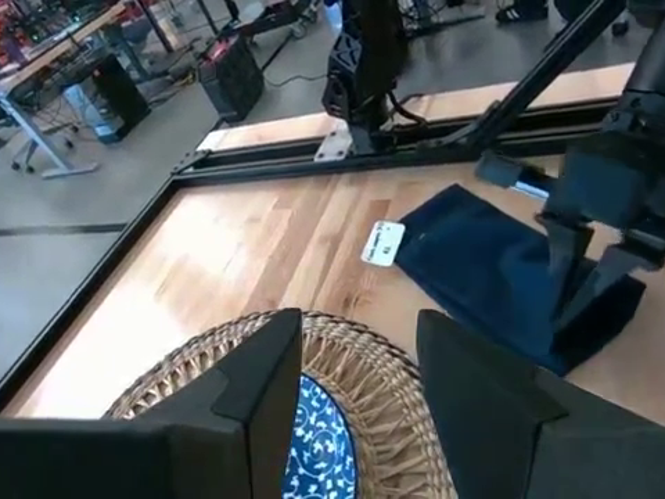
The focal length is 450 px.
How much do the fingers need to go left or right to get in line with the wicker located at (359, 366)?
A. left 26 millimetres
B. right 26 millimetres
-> B. right 26 millimetres
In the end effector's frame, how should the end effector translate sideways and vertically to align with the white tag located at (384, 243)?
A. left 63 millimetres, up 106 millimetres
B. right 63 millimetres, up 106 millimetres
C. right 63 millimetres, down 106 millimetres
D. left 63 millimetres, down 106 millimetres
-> C. right 63 millimetres, down 106 millimetres
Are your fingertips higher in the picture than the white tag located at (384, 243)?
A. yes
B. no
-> B. no
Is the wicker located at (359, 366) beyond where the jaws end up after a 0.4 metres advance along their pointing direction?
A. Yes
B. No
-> B. No
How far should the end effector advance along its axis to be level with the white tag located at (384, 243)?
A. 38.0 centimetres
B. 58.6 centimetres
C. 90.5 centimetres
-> A. 38.0 centimetres
